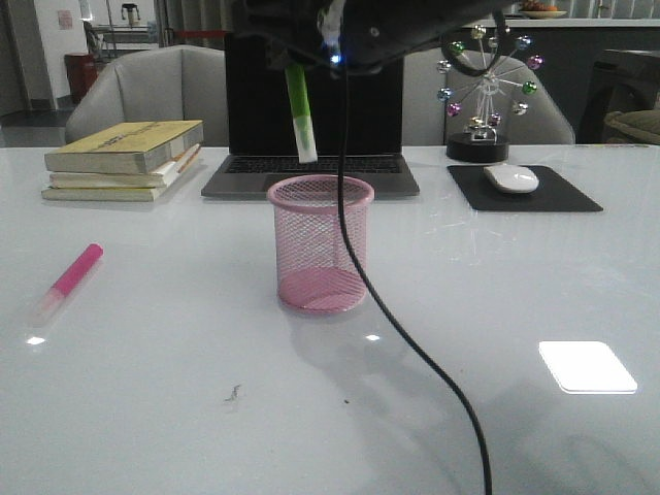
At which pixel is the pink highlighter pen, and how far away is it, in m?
(90, 256), 0.512 m
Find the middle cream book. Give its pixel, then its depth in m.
(160, 177), 0.697 m
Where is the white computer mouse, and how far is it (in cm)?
(505, 177), 70.3 cm
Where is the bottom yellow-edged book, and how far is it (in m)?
(73, 193), 0.696 m
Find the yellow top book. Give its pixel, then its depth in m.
(103, 147), 0.745 m
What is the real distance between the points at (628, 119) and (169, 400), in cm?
175.7
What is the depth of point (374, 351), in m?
0.391
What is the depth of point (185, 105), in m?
1.248
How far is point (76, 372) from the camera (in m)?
0.367
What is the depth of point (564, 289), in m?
0.477
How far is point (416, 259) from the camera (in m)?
0.536
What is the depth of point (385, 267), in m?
0.520
